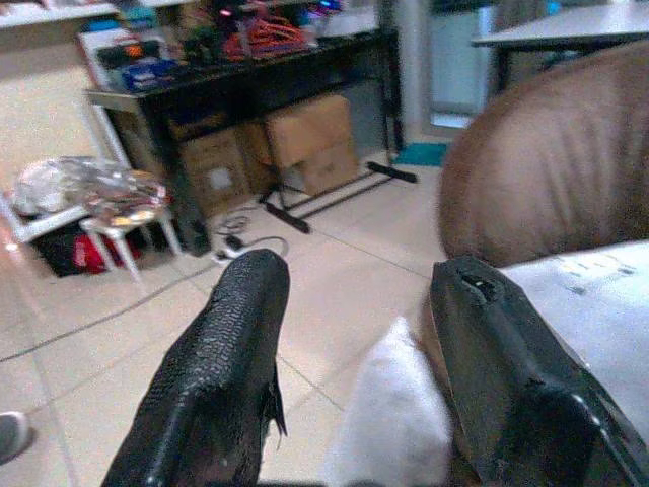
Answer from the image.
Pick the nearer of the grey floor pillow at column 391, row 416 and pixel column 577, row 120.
the grey floor pillow at column 391, row 416

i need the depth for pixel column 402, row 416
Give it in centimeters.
61.9 cm

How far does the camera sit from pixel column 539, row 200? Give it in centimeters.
76.6 cm

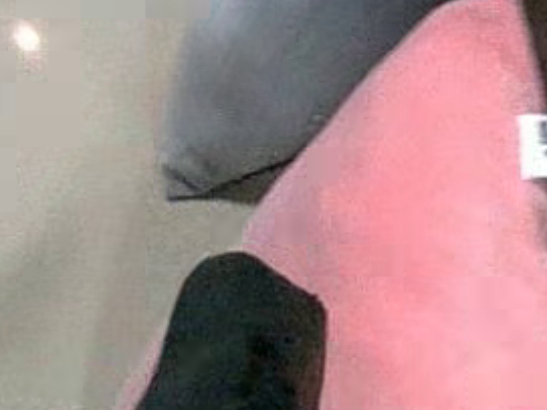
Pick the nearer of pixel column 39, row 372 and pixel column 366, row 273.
pixel column 366, row 273

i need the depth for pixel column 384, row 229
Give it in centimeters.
28.0 cm

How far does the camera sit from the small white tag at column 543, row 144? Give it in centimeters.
28.7 cm

